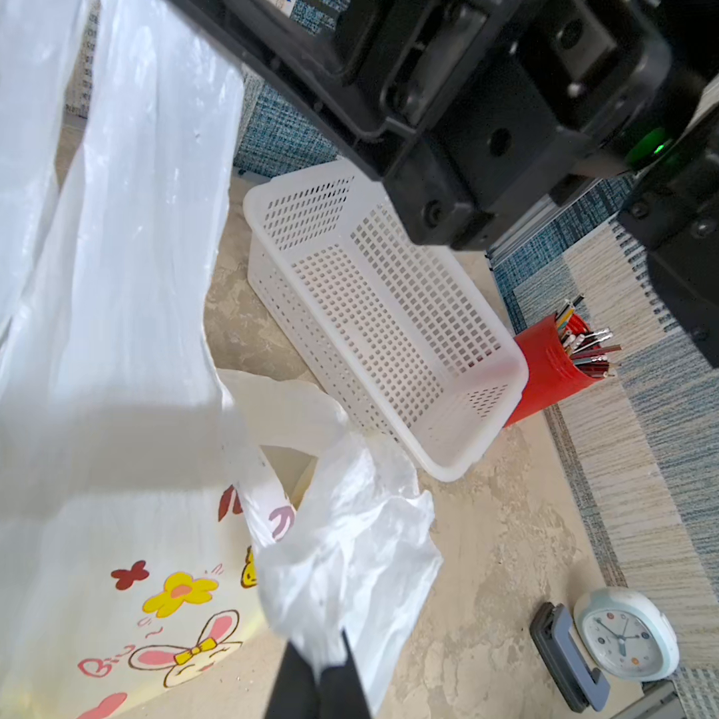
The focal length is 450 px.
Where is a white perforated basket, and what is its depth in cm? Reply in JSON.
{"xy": [377, 306], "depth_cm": 65.4}
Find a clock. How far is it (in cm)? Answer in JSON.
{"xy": [626, 630], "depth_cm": 56.5}
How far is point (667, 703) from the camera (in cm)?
64.7
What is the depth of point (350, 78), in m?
0.114
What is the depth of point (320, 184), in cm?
54.0
